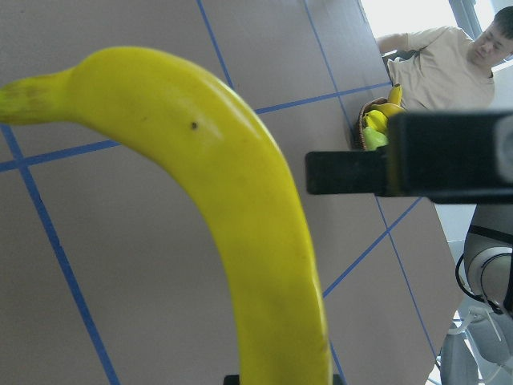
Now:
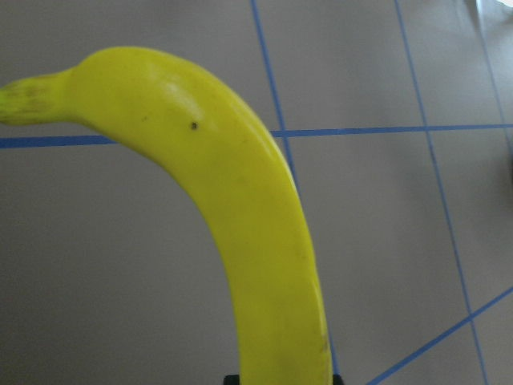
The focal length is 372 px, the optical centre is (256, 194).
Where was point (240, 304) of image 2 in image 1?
moved
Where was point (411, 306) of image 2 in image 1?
[220, 327]
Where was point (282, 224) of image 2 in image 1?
moved
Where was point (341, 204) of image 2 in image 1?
[102, 240]
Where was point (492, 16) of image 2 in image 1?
out of view
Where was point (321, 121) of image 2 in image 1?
[55, 142]
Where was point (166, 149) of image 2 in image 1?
moved
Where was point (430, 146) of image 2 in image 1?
hidden
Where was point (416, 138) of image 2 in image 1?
hidden
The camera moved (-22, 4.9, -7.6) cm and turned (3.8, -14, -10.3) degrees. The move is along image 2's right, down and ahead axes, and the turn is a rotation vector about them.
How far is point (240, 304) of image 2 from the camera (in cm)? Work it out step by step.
Match in image 1: it moved, so can't triangulate
Depth by eye: about 12.7 cm
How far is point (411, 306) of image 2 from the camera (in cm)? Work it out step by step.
Match in image 1: (220, 327)
Lens distortion: small
Corrected for the turn = (220, 327) rotated by (-3.8, 14, 10.3) degrees = (285, 355)
Shift in x = 285 - 411 = -126 px
Pixels from centre = 285 - 256 = 29 px
Depth = (focal length * move right - pixels from centre * move ahead) / shift = (372 * (-22) - 29 * (-7.6)) / (-126) = (-8184 - (-220.4)) / (-126) = -7963.6 / (-126) = 63.2 cm
